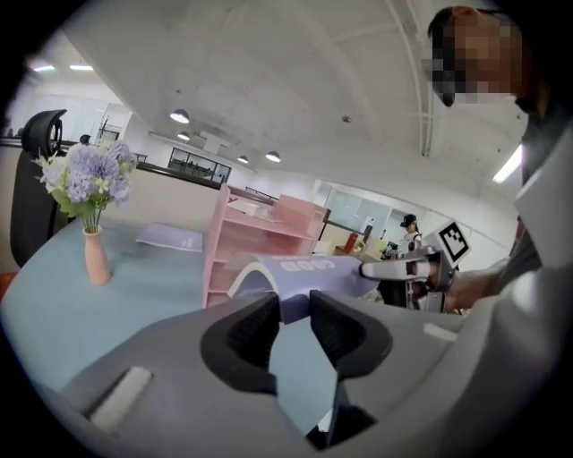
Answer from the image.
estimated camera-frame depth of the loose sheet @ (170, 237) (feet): 1.5
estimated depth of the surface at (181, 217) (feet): 1.8
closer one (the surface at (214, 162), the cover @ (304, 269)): cover @ (304, 269)
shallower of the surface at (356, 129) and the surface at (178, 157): surface at (356, 129)
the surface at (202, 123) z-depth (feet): 13.8
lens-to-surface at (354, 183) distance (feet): 11.8
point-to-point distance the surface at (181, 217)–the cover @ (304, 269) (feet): 2.3
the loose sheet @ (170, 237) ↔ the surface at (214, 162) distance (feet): 22.2
